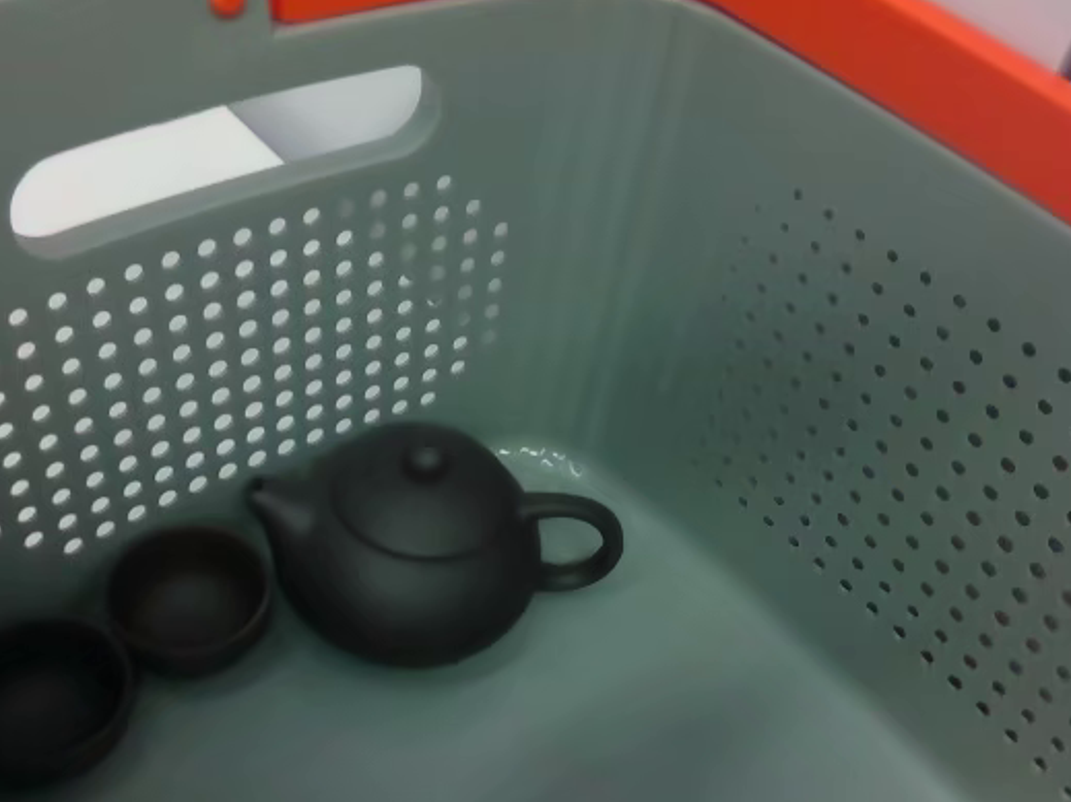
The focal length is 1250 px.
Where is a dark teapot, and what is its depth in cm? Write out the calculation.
Location: (405, 541)
Edge pixels: (291, 598), (536, 494)
Size in pixels = √((536 - 291)² + (598 - 494)²) = 266 px
Physical size ≈ 8.2 cm
Distance = focal length · physical size / size in pixels = 1250 · 8.2 / 266 = 38.5 cm
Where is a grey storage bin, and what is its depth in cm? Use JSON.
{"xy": [644, 254], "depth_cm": 38.6}
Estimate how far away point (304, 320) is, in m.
0.363
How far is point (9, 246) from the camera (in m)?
0.291
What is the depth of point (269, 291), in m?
0.349
